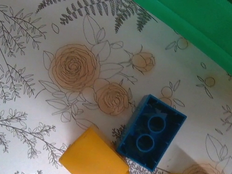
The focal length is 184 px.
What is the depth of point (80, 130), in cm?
15.5
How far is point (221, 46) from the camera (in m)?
0.12
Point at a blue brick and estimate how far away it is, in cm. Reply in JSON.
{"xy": [152, 132], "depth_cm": 13.4}
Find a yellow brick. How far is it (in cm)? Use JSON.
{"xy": [93, 162], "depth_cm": 12.5}
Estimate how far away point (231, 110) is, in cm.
15.3
